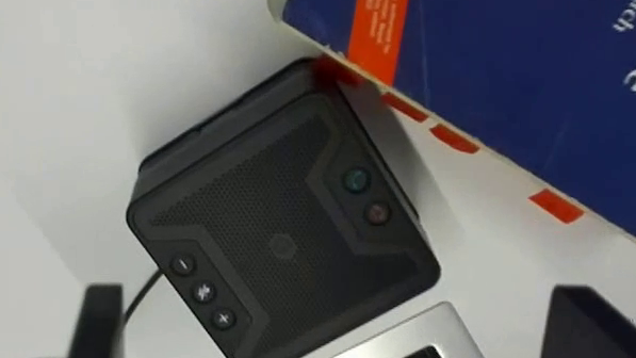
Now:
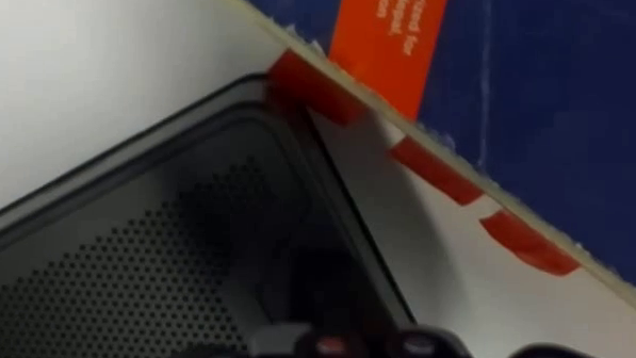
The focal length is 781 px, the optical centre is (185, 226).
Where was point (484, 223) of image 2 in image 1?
[431, 130]
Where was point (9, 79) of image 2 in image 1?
[164, 75]
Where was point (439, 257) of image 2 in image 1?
[409, 148]
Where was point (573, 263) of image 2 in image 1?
[476, 147]
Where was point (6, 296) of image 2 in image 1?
[200, 194]
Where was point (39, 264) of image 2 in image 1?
[215, 177]
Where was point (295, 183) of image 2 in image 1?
[337, 126]
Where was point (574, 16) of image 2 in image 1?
[466, 27]
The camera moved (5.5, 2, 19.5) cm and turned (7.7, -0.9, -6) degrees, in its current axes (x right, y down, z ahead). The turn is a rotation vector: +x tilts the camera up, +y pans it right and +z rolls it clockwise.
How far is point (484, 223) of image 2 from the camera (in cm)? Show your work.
In image 1: (431, 130)
Lens distortion: small
With the camera's turn undone = (431, 130) rotated by (-7.7, 0.9, 6) degrees = (446, 262)
Shift in y = 262 - 223 = 39 px
Pixels from centre = 262 - 226 = 36 px
Depth = (focal length · move down - pixels from centre · move ahead) / shift = (781 · 2 - 36 · 19.5) / 39 = (1562 - 702) / 39 = 860 / 39 = 22.1 cm
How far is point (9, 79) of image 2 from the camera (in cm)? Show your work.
In image 1: (164, 75)
Lens distortion: small
With the camera's turn undone = (164, 75) rotated by (-7.7, 0.9, 6) degrees = (187, 181)
Shift in x = 187 - 9 = 178 px
Pixels from centre = 187 - 185 = 2 px
Depth = (focal length · move right - pixels from centre · move ahead) / shift = (781 · 5.5 - 2 · 19.5) / 178 = (4295.5 - 39) / 178 = 4256.5 / 178 = 23.9 cm
